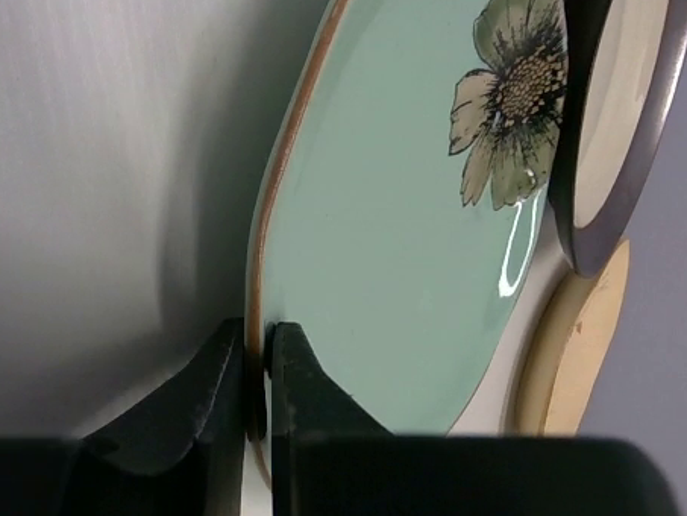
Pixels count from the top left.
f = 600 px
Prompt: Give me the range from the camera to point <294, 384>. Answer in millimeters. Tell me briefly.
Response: The depth is 100 mm.

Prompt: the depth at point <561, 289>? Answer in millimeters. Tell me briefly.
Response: I'd estimate 425 mm.

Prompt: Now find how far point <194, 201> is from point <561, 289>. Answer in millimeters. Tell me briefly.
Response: Estimated: 349 mm.

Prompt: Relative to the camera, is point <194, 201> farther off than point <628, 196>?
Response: no

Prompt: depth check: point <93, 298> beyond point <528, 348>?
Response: no

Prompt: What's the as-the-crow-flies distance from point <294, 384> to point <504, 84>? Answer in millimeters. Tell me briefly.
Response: ~161 mm

